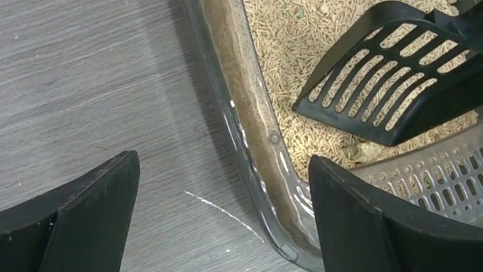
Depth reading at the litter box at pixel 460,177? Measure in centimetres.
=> 24.8 cm
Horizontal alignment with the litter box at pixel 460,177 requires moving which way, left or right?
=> right
